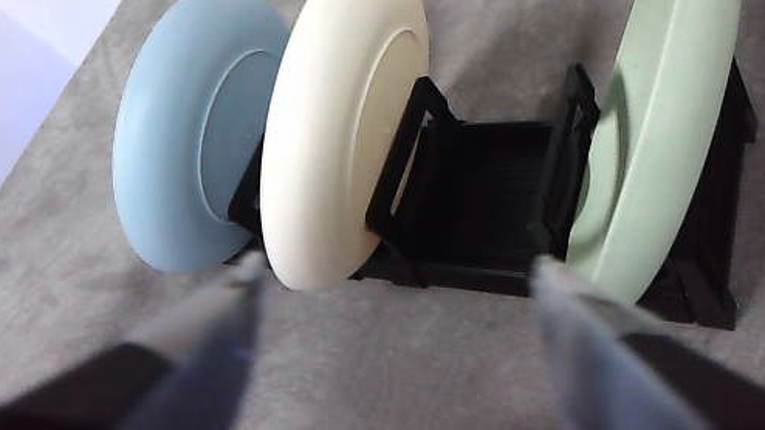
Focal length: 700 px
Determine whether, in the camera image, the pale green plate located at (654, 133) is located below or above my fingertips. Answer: above
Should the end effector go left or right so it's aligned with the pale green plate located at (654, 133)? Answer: right
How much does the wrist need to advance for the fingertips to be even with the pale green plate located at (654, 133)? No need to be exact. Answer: approx. 0.09 meters
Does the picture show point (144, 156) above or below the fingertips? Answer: above
